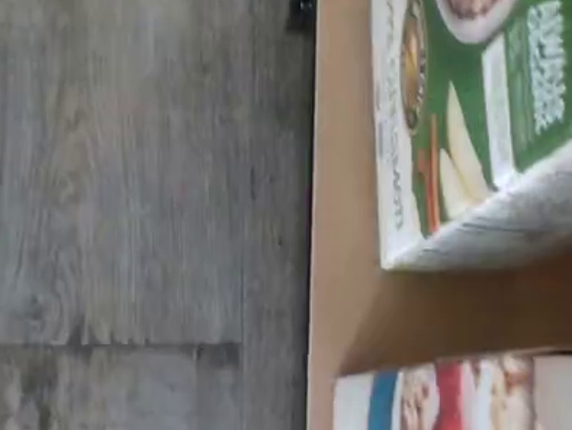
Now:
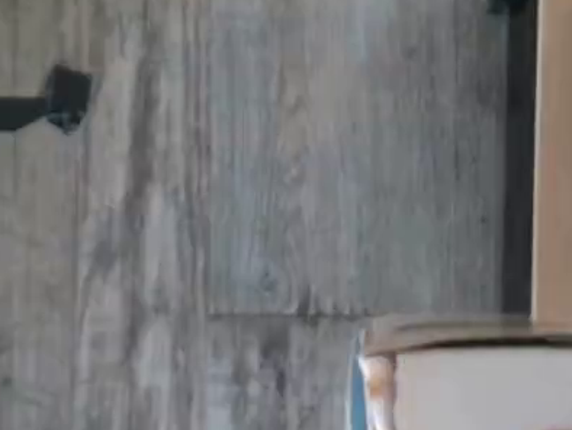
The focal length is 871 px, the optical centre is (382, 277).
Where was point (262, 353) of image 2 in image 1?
[23, 389]
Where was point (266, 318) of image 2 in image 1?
[31, 350]
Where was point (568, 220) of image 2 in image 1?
[347, 230]
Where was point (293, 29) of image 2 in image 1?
[76, 41]
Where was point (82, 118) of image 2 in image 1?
out of view
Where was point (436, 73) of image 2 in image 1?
[231, 91]
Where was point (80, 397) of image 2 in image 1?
out of view
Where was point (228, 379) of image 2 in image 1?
out of view
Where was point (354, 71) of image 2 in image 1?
[142, 86]
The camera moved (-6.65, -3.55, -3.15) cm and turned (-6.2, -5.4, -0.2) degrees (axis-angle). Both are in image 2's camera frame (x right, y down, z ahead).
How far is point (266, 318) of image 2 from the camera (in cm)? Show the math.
In image 1: (31, 350)
Lens distortion: small
Without the rotation = (31, 350) rotated by (6.2, 5.4, 0.2) degrees = (124, 254)
Disparity in x = 124 − 266 = -142 px
Pixels from centre = 124 − 382 = -258 px
Depth = (focal length × move right − pixels from centre × move ahead) / disparity = (871 × (-6.65) − (-258) × (-3.15)) / (-142) = (-5792.15 − 812.7) / (-142) = -6604.85 / (-142) = 46.5 cm
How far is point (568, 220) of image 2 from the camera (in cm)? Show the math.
In image 1: (347, 230)
Lens distortion: small
Without the rotation = (347, 230) rotated by (6.2, 5.4, 0.2) degrees = (430, 134)
Disparity in x = 430 − 568 = -138 px
Pixels from centre = 430 − 382 = 48 px
Depth = (focal length × move right − pixels from centre × move ahead) / disparity = (871 × (-6.65) − 48 × (-3.15)) / (-138) = (-5792.15 − (-151.2)) / (-138) = -5640.95 / (-138) = 40.9 cm
